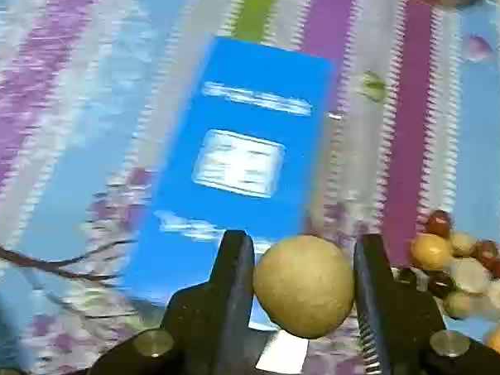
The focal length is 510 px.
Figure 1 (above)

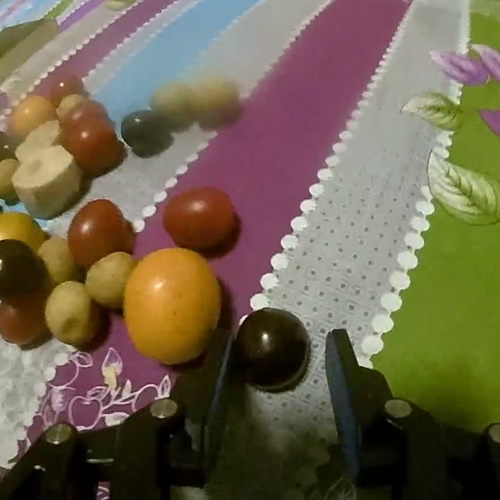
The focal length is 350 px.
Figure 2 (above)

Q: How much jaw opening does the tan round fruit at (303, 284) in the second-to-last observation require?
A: 0.023 m.
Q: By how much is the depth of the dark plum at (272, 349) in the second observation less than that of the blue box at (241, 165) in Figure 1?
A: 0.166 m.
